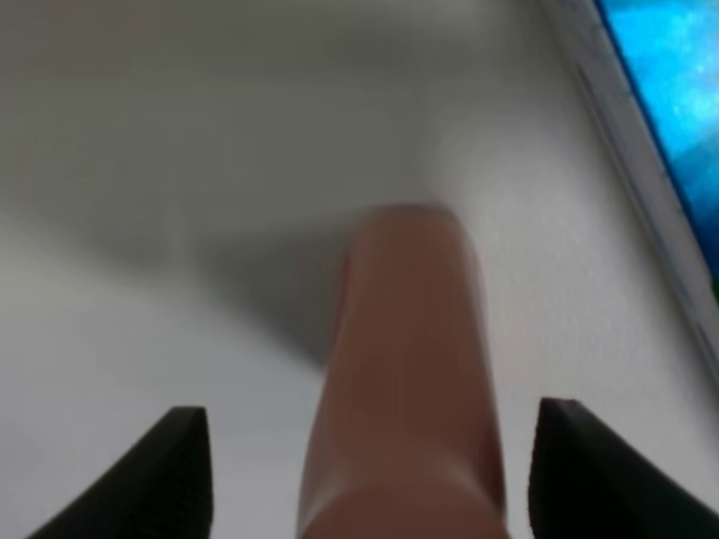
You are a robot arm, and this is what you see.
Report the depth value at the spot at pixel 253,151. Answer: Its depth is about 14.9 cm.
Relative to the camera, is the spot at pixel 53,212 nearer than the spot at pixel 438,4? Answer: no
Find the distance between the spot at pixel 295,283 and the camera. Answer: The depth is 16.3 cm.
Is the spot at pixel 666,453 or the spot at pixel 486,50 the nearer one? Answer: That's the spot at pixel 486,50.
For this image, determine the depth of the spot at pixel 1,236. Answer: Maybe 16.1 cm.
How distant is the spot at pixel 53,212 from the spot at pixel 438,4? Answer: I'd say 9.0 cm.
